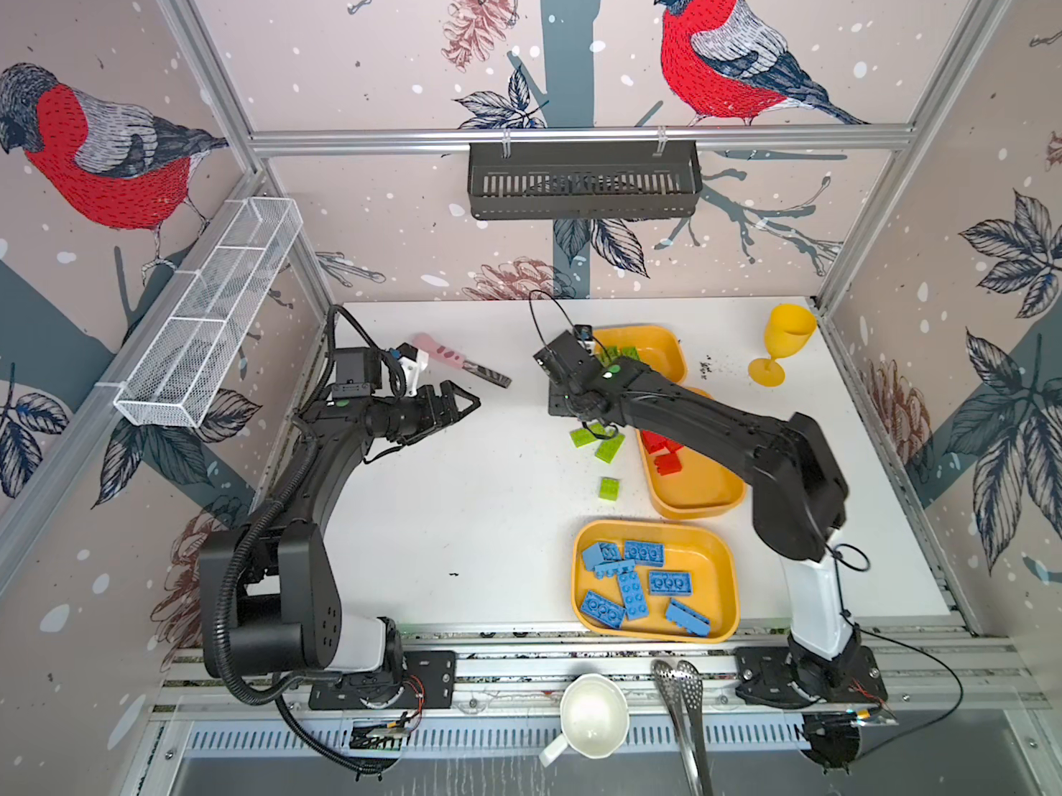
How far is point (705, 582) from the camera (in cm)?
83.4
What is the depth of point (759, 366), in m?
1.12
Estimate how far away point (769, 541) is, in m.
0.56
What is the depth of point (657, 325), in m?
1.22
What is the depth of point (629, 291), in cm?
127.4
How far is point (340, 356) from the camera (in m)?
0.70
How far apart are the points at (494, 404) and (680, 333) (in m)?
0.45
